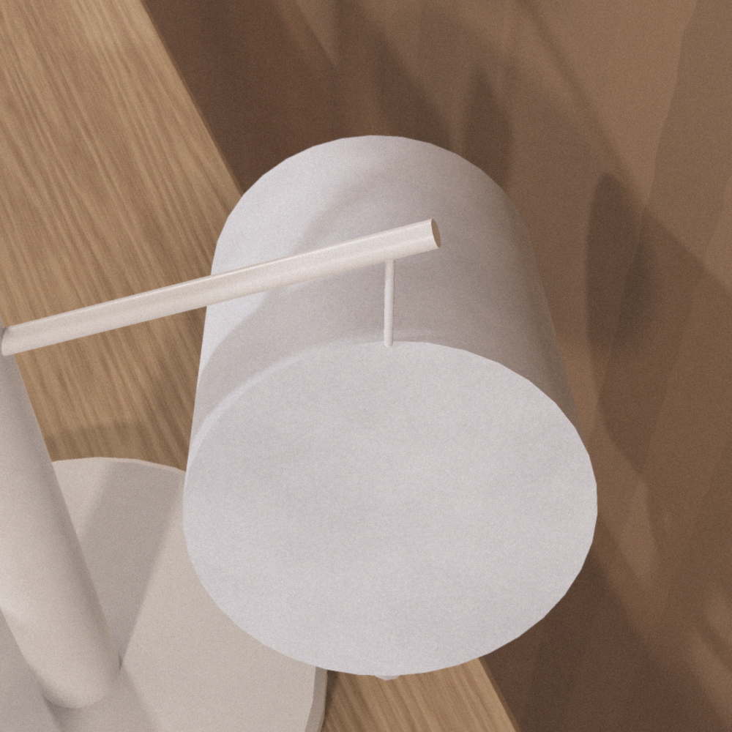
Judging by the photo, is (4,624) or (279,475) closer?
(279,475)

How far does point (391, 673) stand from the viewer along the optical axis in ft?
1.122

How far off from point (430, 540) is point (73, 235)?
0.836ft

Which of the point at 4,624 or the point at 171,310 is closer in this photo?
the point at 171,310

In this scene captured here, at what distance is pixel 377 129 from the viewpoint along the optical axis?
612 mm

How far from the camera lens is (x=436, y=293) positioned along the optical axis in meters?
0.316

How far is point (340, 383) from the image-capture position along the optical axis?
11.89 inches

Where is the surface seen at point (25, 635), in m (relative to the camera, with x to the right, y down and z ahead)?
(-0.086, 0.068, 0.385)

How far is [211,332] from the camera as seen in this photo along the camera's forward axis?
35.0 cm

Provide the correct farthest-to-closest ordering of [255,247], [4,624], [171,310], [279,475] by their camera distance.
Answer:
[4,624]
[255,247]
[279,475]
[171,310]

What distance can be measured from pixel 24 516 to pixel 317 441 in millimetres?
72

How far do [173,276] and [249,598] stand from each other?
0.215 metres

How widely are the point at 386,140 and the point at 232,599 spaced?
0.125 meters

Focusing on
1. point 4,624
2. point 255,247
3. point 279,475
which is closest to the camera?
point 279,475

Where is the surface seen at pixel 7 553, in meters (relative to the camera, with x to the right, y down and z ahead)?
(-0.081, 0.042, 0.344)

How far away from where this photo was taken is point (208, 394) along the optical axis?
1.058 feet

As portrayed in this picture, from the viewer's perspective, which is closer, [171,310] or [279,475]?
[171,310]

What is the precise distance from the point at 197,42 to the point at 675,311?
54.4cm

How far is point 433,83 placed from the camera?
52.9 cm

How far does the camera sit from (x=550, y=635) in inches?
24.85

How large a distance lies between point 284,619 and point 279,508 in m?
0.030

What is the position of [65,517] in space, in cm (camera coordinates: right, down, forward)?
(-7.0, 3.5, 35.4)

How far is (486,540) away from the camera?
323mm
